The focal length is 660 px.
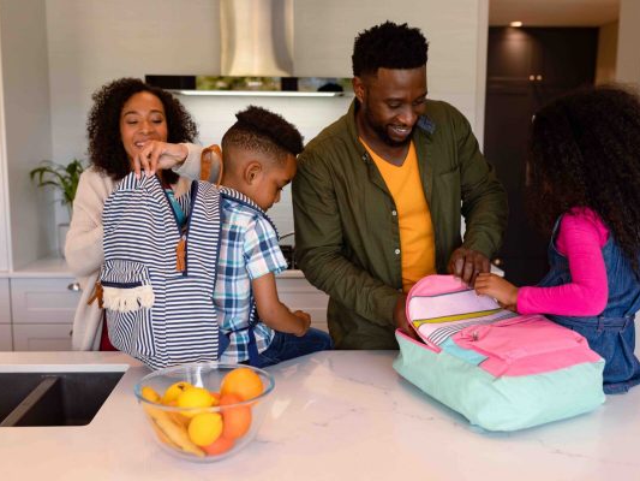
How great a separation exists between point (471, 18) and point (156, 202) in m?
2.50

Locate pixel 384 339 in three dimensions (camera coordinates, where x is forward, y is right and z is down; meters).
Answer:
(1.65, 0.16, 0.25)

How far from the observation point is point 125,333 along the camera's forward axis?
3.89 ft

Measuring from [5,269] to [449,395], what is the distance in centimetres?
238

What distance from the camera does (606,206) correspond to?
46.1 inches

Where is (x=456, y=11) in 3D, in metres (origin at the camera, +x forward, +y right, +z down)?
(3.21, 0.67, -1.11)

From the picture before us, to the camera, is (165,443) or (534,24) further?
(534,24)

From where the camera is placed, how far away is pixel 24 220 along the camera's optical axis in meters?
3.04

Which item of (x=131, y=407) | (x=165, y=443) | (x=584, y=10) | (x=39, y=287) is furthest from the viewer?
(x=584, y=10)

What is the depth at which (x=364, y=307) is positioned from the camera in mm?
1467

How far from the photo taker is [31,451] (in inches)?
40.6

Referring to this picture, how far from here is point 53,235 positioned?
11.1ft

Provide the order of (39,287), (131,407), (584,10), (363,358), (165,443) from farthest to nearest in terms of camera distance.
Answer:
(584,10)
(39,287)
(363,358)
(131,407)
(165,443)

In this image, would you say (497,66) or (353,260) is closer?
(353,260)

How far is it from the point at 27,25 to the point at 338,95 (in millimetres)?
1436

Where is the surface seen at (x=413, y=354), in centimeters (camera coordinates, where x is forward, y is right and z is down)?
(122, 17, 21)

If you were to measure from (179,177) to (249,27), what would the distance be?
1367 millimetres

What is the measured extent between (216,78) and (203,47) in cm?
49

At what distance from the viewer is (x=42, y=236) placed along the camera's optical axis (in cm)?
325

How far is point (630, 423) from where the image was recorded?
1098mm

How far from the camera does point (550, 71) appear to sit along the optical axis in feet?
17.6

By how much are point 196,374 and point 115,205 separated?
335 millimetres

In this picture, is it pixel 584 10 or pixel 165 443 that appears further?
pixel 584 10
